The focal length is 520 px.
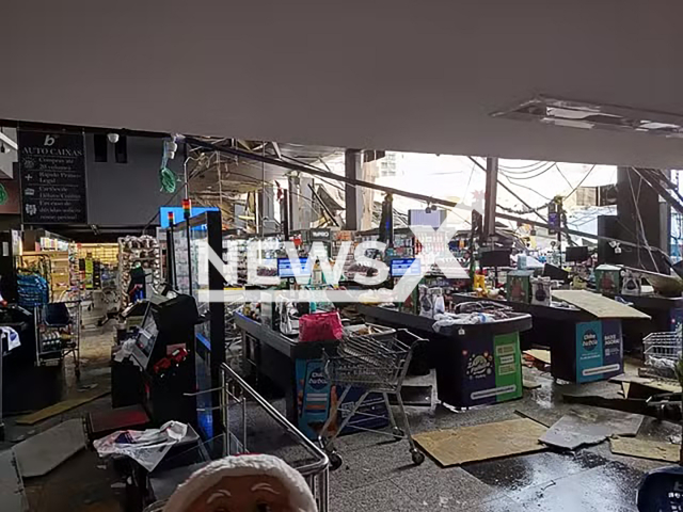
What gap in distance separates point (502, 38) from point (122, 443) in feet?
9.80

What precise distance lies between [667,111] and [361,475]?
3.05 m

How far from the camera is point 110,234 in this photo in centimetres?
1173

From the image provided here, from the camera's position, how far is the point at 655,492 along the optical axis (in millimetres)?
1894

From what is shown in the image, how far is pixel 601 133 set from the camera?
2.51 meters

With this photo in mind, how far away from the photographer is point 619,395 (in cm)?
558

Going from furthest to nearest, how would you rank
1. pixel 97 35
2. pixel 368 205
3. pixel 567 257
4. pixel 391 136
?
pixel 368 205
pixel 567 257
pixel 391 136
pixel 97 35

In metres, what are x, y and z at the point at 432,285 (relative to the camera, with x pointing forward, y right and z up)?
(6.70, 1.17, -0.38)

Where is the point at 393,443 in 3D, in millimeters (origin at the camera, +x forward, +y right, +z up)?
(4434, 439, -1587)

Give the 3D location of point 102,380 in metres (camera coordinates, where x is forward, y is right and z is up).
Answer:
(7.18, -3.27, -1.71)

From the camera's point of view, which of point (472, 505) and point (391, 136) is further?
point (472, 505)

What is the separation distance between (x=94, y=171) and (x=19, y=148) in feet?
4.81

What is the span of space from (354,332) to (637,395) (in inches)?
121

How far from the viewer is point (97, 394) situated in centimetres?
644

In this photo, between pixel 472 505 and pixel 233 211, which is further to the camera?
pixel 233 211

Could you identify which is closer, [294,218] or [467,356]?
[467,356]

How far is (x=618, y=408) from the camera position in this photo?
16.9ft

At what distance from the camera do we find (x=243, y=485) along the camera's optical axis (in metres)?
1.10

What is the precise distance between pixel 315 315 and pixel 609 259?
5.74 m

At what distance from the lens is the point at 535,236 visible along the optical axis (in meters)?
13.2

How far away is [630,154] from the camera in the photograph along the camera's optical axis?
3.09 metres

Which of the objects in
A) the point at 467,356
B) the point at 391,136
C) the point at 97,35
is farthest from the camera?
the point at 467,356

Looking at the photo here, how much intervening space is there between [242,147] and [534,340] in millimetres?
6415
